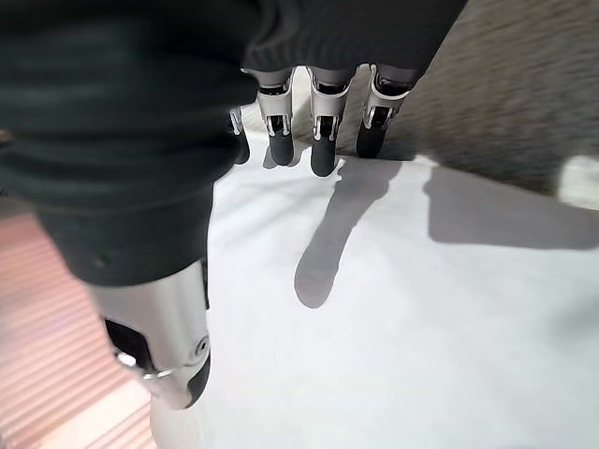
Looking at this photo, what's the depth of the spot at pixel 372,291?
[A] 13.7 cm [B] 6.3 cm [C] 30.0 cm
[A] 13.7 cm
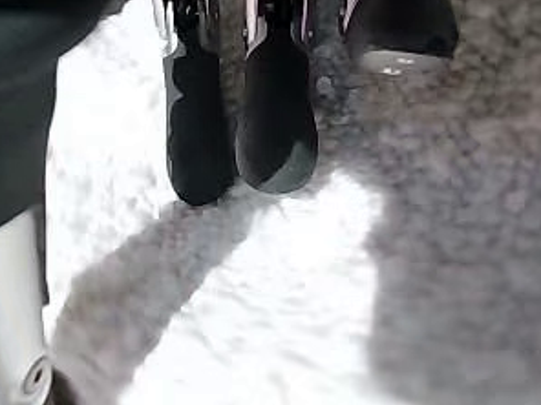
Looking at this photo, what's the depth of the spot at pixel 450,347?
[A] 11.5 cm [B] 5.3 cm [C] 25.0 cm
[A] 11.5 cm
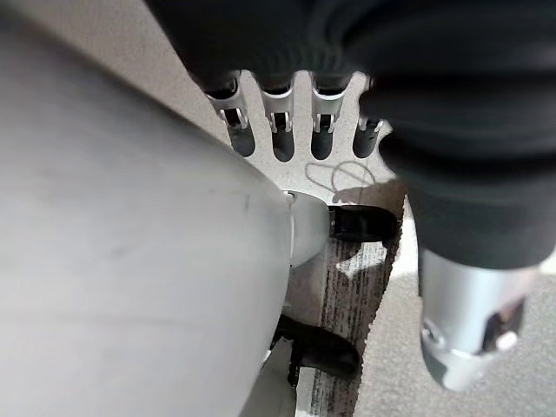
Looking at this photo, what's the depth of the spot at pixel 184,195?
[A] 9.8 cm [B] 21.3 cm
[A] 9.8 cm
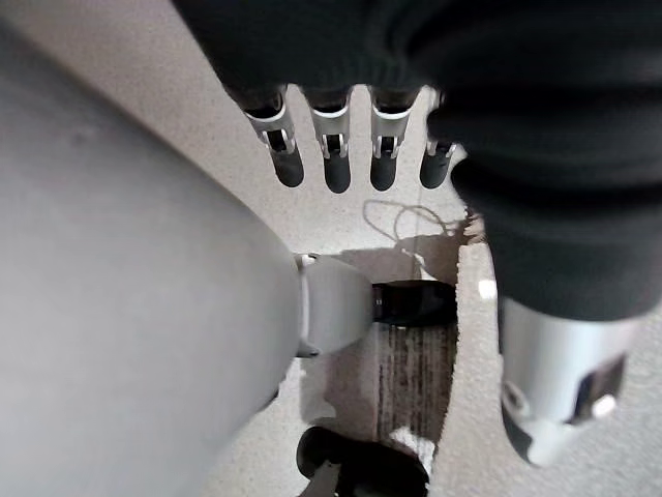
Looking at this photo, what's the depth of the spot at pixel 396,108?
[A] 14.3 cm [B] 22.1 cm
[A] 14.3 cm
